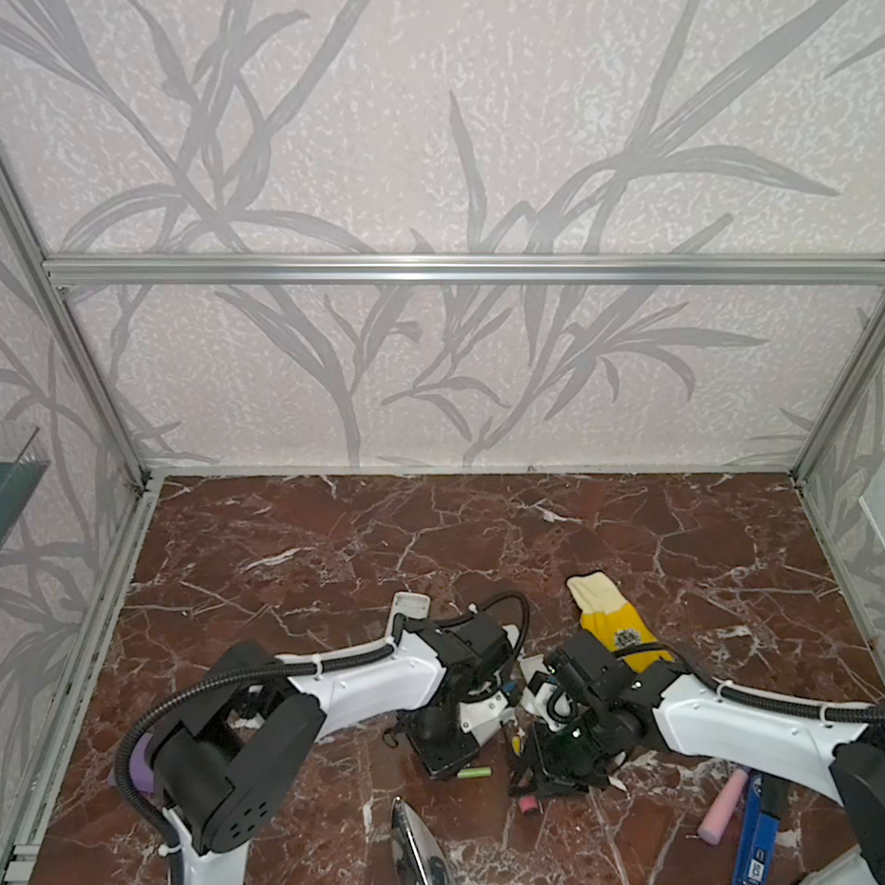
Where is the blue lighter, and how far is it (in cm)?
(757, 837), 80.8 cm
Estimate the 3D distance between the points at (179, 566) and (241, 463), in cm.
24.9
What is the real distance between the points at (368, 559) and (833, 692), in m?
0.708
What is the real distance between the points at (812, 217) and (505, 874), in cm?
94.3
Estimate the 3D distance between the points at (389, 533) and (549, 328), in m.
0.415
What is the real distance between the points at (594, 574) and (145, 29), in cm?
89.6
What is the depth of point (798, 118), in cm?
85.3
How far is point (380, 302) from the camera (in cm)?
104.0
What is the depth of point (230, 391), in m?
1.164
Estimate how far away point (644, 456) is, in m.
1.281
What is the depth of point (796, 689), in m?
0.985
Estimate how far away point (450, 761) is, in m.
0.810
